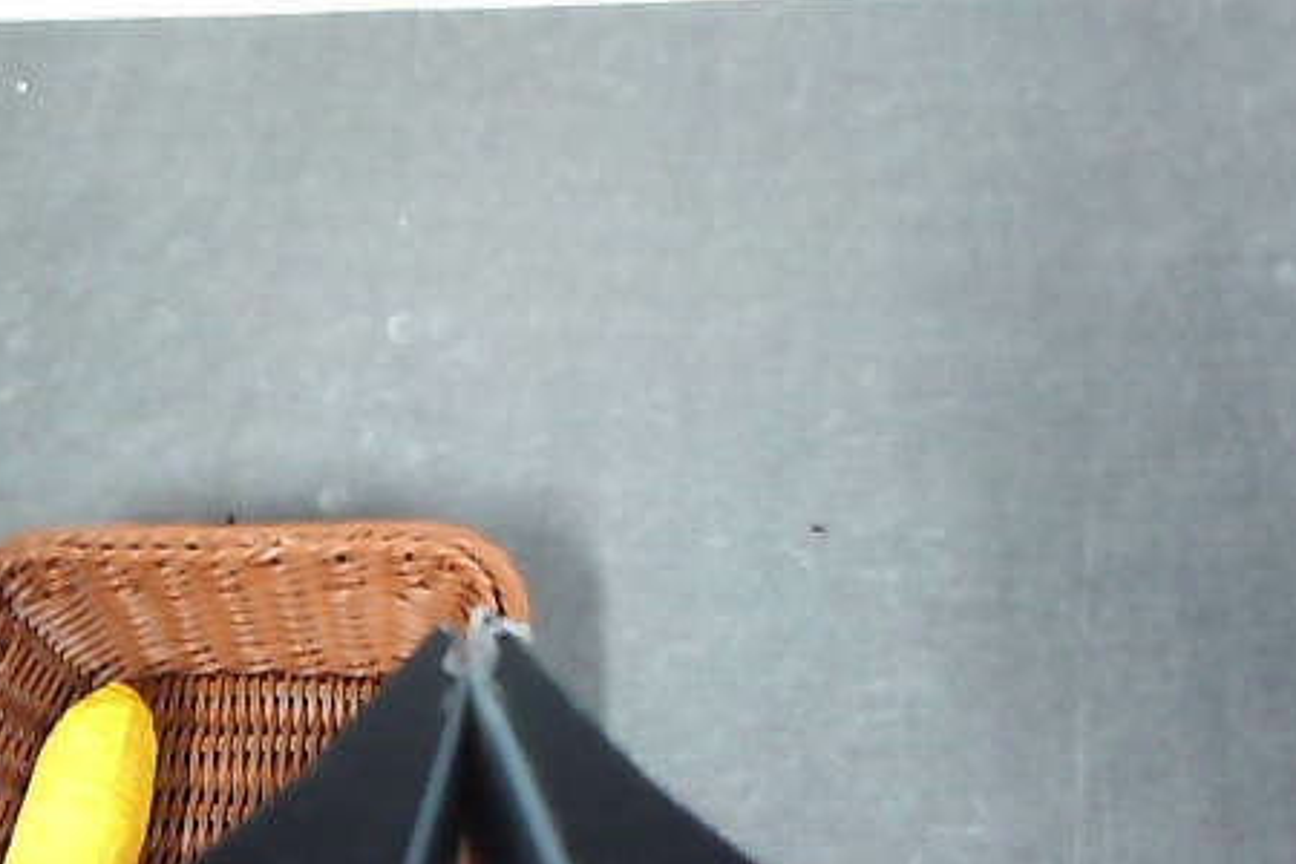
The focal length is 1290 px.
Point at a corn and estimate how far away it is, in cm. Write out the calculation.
Location: (87, 802)
Endpoints: (30, 783), (148, 820)
Apparent span = √((148 - 30)² + (820 - 783)²) = 124 px
Actual span ≈ 3.9 cm
Depth = focal length × actual span / apparent span = 1290 × 3.9 / 124 = 40.6 cm
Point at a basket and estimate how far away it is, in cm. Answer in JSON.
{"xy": [228, 586], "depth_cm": 43.5}
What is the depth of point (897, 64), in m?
0.588
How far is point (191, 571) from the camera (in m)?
0.431
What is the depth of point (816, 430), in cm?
49.7
